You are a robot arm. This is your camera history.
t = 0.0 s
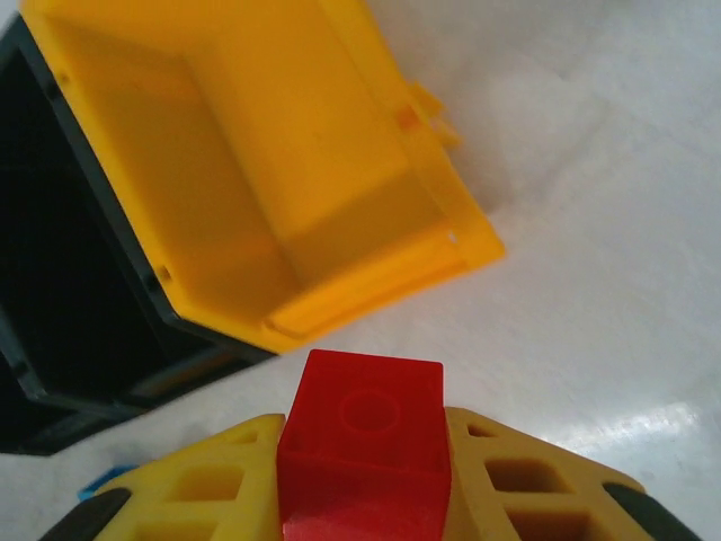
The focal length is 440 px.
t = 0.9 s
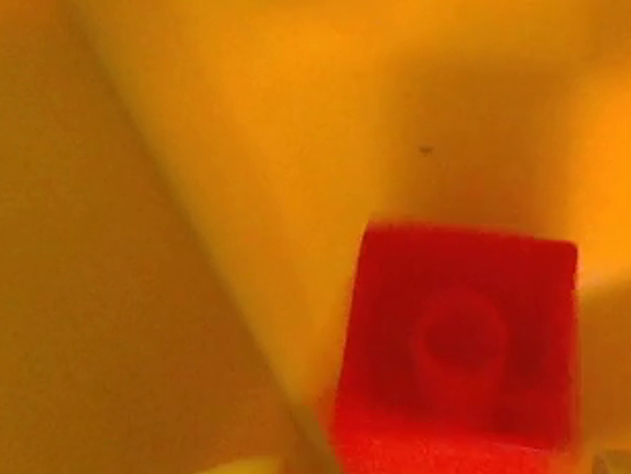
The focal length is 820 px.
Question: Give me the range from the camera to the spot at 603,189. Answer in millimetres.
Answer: 135

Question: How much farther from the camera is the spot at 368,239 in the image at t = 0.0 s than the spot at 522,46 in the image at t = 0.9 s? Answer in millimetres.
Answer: 92

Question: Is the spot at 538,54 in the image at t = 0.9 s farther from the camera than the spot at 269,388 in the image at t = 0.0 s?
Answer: no

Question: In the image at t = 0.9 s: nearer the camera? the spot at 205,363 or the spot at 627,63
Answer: spot at 627,63

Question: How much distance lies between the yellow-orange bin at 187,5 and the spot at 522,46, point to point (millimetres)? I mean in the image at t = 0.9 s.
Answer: 61

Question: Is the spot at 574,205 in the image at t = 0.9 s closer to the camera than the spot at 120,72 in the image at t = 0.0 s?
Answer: yes

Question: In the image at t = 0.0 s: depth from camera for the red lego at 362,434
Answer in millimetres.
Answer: 80

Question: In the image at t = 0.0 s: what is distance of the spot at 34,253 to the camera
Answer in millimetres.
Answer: 244

